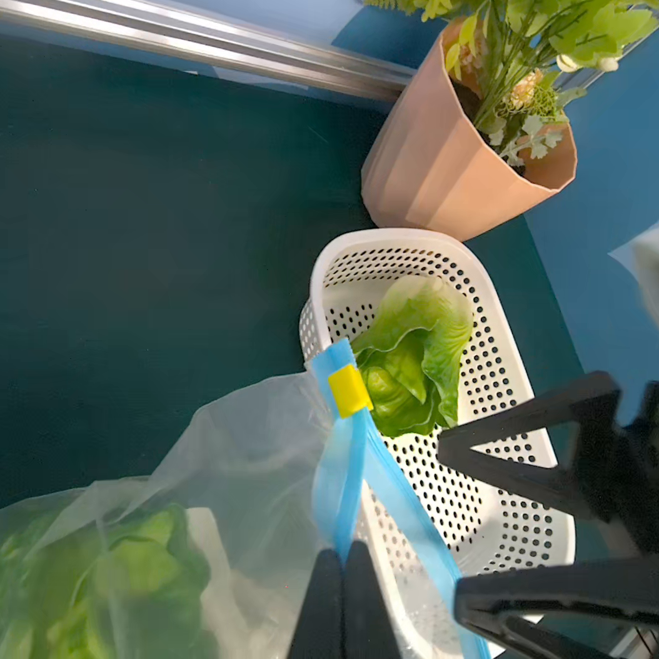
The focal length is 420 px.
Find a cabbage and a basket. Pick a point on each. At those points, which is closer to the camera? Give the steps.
Cabbage: at (408, 350), depth ~ 36.5 cm
Basket: at (500, 532), depth ~ 46.1 cm
Comparison: 36.5 < 46.1
Answer: cabbage
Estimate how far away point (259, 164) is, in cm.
46.5
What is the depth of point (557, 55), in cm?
36.8
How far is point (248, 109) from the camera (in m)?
0.482
